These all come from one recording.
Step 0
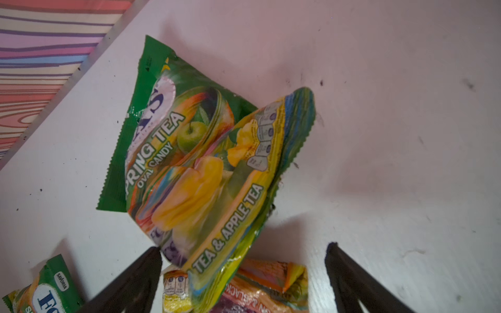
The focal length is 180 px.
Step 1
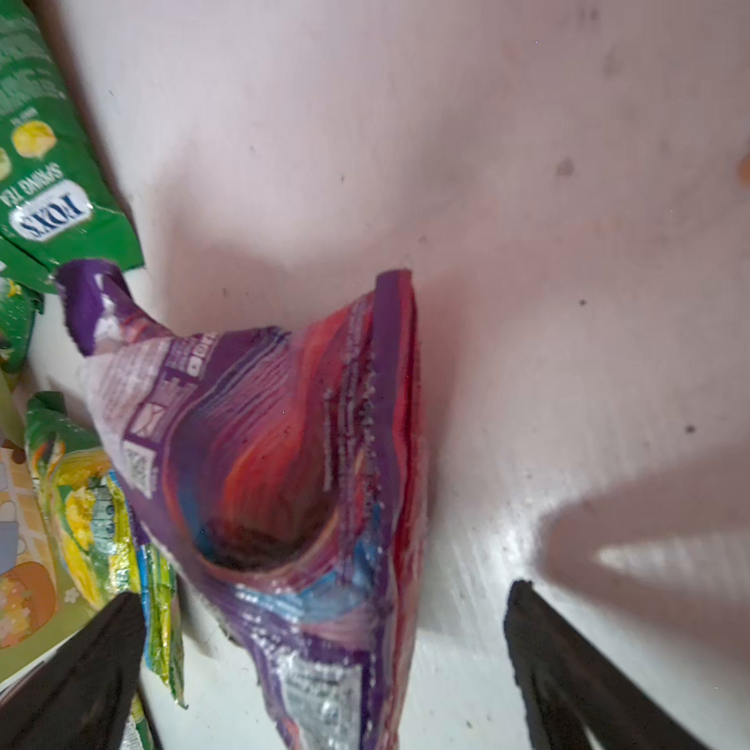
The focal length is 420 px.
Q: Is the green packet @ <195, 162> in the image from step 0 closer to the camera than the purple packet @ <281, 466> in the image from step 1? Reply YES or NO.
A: NO.
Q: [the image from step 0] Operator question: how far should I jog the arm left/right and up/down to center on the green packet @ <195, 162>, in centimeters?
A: Left 2.8cm, then up 3.3cm.
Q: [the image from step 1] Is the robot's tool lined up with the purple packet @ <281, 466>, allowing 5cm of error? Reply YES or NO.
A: YES.
